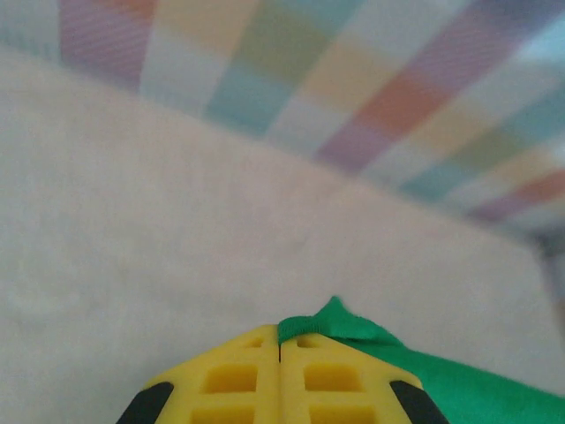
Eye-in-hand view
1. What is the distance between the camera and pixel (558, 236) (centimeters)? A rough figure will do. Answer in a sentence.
Pixel (558, 236) is at a depth of 73 cm.
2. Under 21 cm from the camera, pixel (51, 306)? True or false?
false
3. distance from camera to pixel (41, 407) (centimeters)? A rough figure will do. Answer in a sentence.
Pixel (41, 407) appears at a camera distance of 26 cm.
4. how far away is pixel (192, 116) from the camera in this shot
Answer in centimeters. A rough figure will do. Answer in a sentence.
The range from the camera to pixel (192, 116) is 44 cm.
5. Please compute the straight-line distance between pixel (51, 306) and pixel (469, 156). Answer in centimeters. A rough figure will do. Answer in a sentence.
The distance from pixel (51, 306) to pixel (469, 156) is 57 cm.
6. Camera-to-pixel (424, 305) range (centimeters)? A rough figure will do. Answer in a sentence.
Pixel (424, 305) sits 50 cm from the camera.
